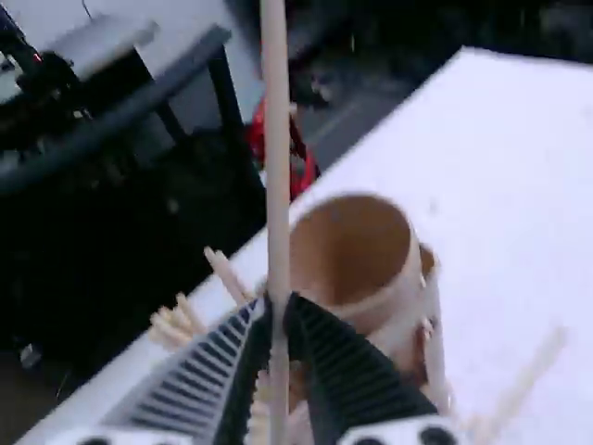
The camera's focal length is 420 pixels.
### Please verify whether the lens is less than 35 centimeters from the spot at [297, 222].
yes

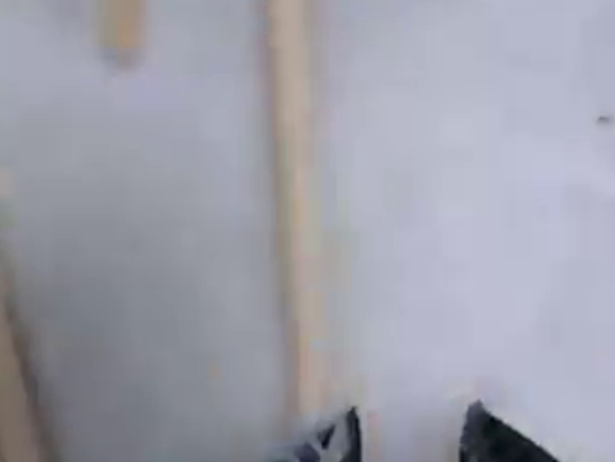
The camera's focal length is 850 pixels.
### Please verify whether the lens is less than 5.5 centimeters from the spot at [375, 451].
no

